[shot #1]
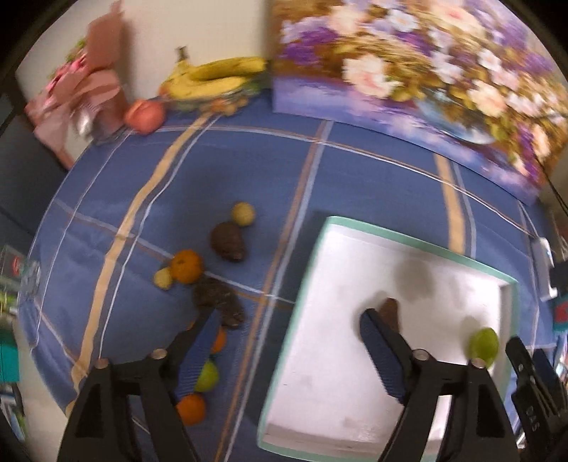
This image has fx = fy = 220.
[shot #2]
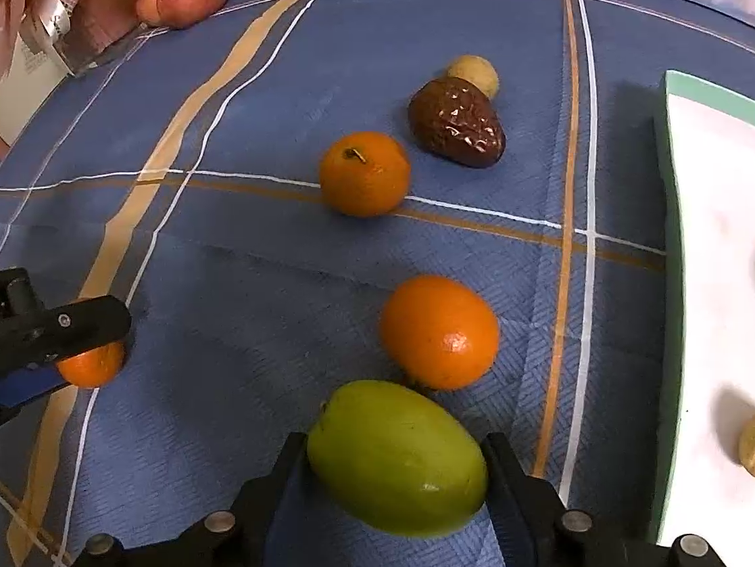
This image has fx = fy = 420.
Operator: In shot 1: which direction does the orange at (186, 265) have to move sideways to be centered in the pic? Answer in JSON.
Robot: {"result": "right"}
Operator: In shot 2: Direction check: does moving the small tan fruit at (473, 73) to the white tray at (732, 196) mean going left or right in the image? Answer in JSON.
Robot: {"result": "right"}
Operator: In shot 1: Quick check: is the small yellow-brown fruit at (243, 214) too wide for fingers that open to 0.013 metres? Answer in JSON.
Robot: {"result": true}
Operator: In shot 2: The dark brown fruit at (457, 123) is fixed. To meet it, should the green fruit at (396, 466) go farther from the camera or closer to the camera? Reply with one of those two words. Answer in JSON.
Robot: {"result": "farther"}
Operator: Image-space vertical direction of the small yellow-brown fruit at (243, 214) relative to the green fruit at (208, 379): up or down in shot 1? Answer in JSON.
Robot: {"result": "up"}
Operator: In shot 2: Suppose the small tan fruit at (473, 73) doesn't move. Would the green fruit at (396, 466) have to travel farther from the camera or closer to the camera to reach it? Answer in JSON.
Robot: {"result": "farther"}
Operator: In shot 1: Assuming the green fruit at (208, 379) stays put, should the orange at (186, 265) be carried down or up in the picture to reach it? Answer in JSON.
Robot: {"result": "down"}
